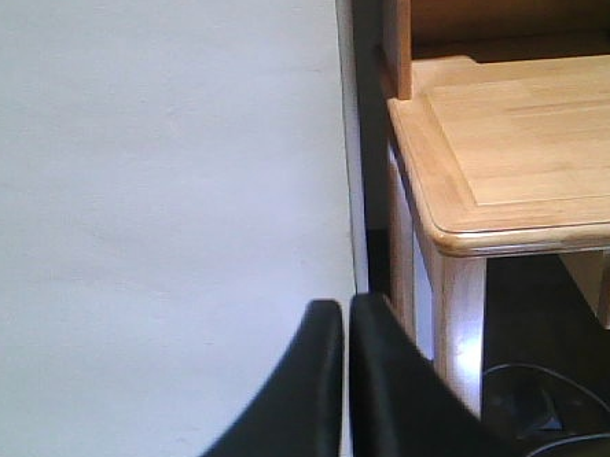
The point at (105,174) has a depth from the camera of 830 millimeters.
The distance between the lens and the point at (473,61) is 882 millimeters.
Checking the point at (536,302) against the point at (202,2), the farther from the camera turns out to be the point at (536,302).
